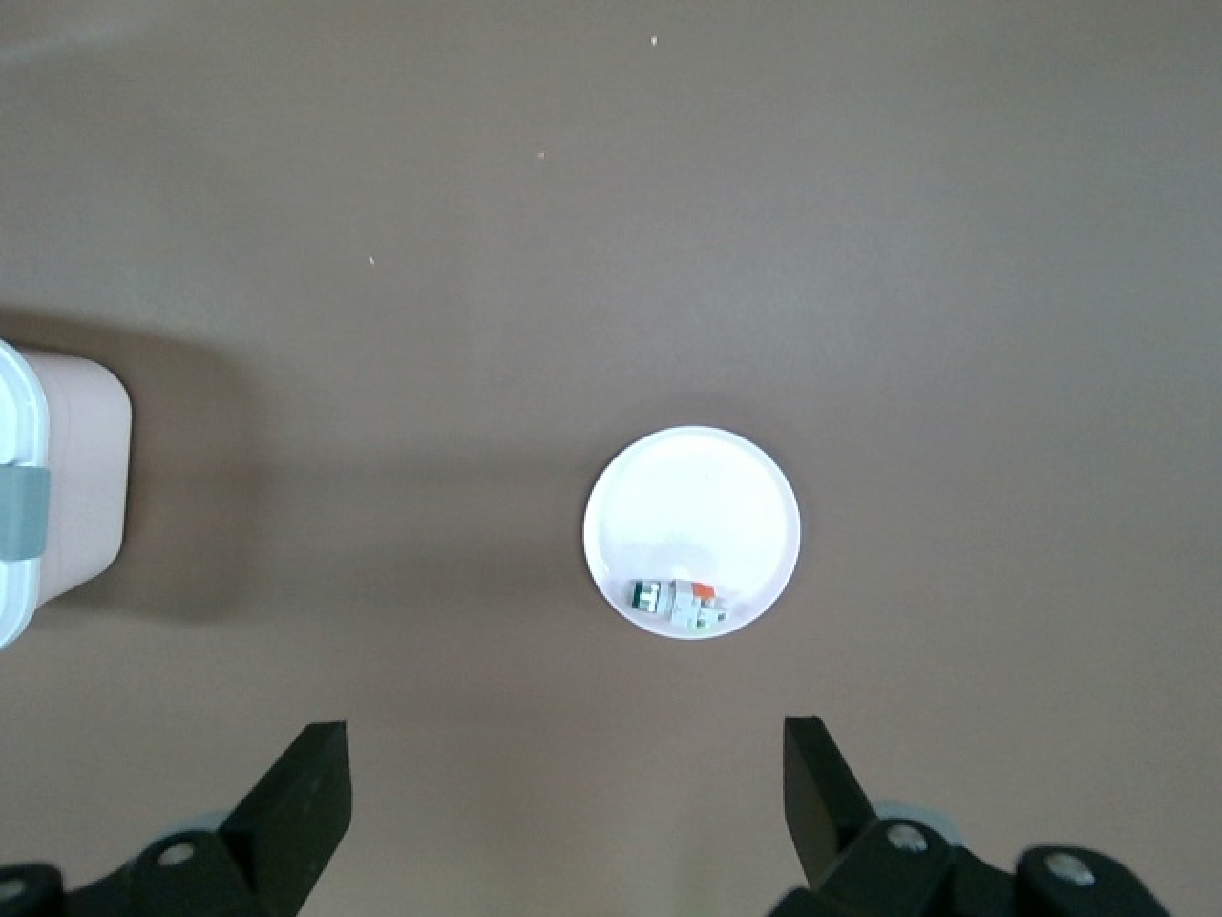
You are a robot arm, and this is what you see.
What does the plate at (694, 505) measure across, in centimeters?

Looks like 18.3 cm.

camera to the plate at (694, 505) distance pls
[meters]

0.640 m or so.

